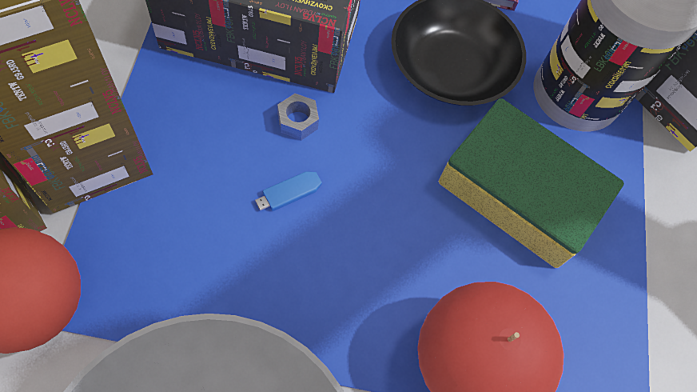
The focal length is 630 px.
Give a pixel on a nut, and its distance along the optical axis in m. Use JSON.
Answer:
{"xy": [298, 106], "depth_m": 0.433}

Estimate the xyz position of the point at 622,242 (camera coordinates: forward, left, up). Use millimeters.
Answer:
(421, -182, -31)

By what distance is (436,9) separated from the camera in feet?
1.539

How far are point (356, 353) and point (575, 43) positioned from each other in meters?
0.236

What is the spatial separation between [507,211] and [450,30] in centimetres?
15.8

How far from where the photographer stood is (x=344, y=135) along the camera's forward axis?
435 mm

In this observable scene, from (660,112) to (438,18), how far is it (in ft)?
0.573

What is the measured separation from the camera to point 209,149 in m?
0.421

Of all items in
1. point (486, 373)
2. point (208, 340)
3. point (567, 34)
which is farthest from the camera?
point (567, 34)

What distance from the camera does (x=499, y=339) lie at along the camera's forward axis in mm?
313

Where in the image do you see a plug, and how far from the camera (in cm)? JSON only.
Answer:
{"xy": [289, 191], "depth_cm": 40.8}

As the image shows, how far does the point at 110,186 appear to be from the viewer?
1.301ft

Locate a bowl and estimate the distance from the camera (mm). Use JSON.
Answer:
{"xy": [459, 50], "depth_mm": 470}

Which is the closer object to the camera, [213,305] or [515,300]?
[515,300]

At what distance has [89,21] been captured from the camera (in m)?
0.458

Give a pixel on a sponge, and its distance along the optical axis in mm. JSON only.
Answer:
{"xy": [531, 183], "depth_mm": 393}

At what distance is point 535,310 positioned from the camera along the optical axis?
12.93 inches

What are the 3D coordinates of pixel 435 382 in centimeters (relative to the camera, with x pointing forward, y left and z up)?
(32.8, -4.5, -9.7)

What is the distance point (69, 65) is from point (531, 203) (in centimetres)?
26.7

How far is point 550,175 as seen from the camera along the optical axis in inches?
15.63

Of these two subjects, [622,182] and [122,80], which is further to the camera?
[122,80]
